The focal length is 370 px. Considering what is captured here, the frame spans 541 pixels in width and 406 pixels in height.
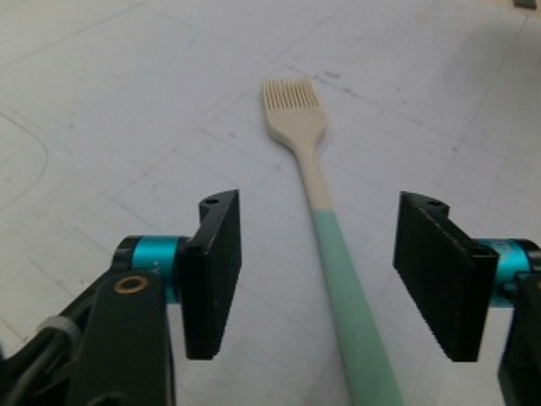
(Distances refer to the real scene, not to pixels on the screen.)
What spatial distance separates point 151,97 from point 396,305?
171mm

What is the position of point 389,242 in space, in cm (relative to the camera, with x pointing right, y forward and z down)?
(5.2, 15.9, 1.7)

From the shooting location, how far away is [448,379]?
4.93 inches

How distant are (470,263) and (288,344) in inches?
3.14

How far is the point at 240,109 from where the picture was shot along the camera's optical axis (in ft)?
0.69

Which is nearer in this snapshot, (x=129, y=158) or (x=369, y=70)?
(x=129, y=158)

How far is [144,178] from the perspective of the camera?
177 millimetres

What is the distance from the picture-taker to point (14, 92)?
0.21 metres

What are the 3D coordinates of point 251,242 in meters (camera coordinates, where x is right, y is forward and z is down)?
(-0.008, 0.157, 0.017)

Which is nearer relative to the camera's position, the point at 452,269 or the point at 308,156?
the point at 452,269

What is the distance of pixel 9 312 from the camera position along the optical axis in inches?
5.36

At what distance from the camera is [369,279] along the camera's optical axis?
148 mm

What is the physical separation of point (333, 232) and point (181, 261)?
9.6 centimetres

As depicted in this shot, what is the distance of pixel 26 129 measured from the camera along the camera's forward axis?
0.638 ft

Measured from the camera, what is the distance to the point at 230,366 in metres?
0.13

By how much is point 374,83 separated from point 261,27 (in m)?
0.10

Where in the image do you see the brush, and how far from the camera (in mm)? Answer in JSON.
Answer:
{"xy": [323, 229], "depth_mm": 159}

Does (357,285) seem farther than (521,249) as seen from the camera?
Yes
